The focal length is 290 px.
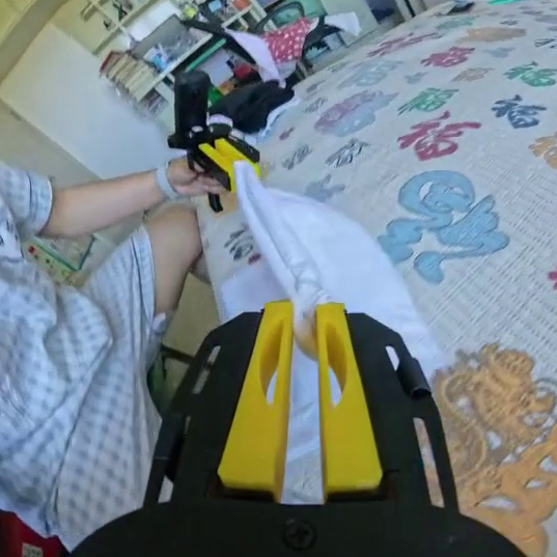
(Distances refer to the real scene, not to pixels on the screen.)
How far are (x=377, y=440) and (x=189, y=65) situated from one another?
2.798 m

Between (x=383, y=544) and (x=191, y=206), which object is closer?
(x=383, y=544)

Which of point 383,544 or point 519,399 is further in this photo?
point 519,399

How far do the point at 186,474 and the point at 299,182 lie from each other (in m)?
0.531

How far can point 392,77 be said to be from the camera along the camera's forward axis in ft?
1.929

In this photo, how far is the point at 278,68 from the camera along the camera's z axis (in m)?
1.266

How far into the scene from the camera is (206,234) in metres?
0.649

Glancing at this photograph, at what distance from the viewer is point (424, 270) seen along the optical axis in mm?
283

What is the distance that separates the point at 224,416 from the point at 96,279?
59.3 cm

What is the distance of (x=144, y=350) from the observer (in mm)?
492

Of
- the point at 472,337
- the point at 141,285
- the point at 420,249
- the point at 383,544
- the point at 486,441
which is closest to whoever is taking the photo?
the point at 383,544

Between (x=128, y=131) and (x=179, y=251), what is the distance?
2657 millimetres

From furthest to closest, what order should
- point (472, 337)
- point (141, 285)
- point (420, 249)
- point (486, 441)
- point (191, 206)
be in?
1. point (191, 206)
2. point (141, 285)
3. point (420, 249)
4. point (472, 337)
5. point (486, 441)

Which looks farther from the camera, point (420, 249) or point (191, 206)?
point (191, 206)

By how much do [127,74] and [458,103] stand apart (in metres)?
2.491

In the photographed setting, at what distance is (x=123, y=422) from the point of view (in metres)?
0.343

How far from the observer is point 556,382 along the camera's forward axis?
0.153 metres

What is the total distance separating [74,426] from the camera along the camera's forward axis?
30.2cm

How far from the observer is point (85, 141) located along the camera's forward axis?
2434mm

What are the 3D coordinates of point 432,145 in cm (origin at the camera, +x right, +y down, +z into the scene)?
(22.2, -20.3, 37.5)

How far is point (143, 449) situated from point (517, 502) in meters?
0.426

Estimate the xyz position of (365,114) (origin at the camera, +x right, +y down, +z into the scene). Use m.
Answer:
(0.172, -0.344, 0.540)

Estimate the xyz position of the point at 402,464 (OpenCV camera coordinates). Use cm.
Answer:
(2.8, 4.2, 5.4)
